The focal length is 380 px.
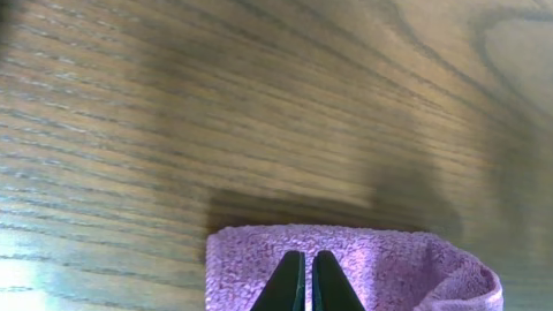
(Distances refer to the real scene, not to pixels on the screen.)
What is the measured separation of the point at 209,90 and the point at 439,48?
0.476 feet

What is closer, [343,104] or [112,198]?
[112,198]

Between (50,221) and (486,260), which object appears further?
(486,260)

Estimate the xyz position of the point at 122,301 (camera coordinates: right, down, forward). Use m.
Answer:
(-0.064, 0.061, 0.165)

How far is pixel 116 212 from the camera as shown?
16.1cm

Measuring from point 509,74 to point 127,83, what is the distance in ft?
0.80

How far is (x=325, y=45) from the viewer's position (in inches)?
7.51

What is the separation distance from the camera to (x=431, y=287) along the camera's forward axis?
7.49 inches

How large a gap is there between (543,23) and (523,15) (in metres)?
0.02

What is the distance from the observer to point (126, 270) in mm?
165

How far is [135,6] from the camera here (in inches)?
6.14

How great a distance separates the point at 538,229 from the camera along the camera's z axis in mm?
274

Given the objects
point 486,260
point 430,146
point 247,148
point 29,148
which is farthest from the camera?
point 486,260

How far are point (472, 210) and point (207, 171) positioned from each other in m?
0.18

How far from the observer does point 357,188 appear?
20.6 centimetres

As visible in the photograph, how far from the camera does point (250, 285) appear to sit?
6.00 inches

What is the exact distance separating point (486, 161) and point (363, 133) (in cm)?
10.5

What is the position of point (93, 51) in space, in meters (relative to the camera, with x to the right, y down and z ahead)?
(-0.072, -0.042, 0.152)

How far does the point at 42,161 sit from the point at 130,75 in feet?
0.15

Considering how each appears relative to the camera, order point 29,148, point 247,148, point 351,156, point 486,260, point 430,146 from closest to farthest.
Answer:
1. point 29,148
2. point 247,148
3. point 351,156
4. point 430,146
5. point 486,260

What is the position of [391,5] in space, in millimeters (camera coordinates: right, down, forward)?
(65, -86, 204)

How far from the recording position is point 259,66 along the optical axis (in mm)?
179

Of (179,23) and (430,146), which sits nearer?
(179,23)
